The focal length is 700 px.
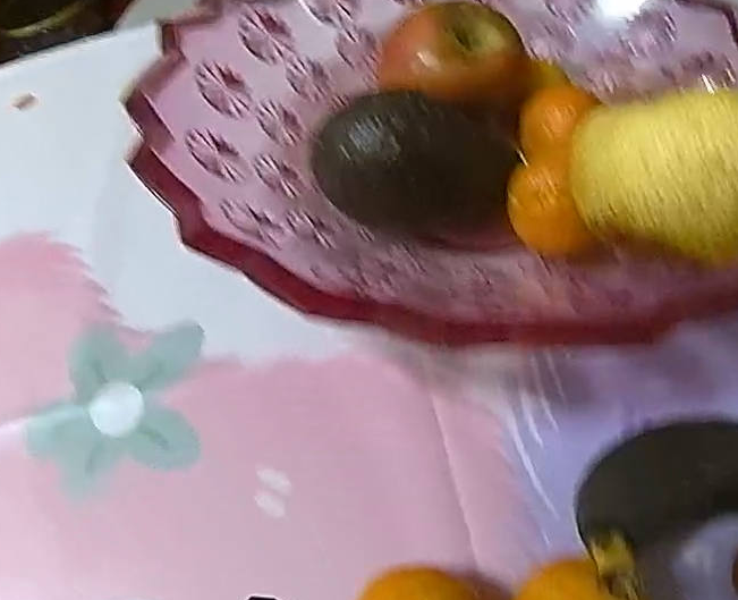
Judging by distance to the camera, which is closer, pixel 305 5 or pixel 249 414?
pixel 249 414

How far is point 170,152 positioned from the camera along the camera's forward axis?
233 millimetres

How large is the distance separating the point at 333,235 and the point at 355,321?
85 mm

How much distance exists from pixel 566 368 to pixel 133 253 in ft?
0.61

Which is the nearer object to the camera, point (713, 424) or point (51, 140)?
point (713, 424)

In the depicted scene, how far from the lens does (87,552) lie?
0.21 m

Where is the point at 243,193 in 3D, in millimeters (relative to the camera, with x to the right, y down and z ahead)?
(-46, -39, 250)

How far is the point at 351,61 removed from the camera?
0.33 meters

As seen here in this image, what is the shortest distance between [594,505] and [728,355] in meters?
0.11

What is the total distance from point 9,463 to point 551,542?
20.0cm

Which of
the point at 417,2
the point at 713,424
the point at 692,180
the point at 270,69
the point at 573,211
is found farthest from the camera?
the point at 417,2

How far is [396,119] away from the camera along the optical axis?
246 millimetres

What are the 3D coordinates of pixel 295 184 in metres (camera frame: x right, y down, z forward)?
(-0.031, -0.047, 0.279)

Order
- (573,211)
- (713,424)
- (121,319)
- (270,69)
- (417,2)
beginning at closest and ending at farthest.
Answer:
1. (713,424)
2. (573,211)
3. (121,319)
4. (270,69)
5. (417,2)

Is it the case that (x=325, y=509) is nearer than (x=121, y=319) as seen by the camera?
Yes

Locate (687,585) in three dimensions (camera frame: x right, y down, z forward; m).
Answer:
(0.103, 0.093, 0.198)

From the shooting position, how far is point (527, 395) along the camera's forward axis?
0.799 ft

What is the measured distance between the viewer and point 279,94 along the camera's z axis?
30.2 centimetres

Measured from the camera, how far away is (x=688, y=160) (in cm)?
17.8

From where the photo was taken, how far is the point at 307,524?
0.717ft

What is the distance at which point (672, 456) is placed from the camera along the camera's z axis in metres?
0.19

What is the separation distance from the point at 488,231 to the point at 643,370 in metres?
0.08

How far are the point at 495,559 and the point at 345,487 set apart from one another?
0.06 meters
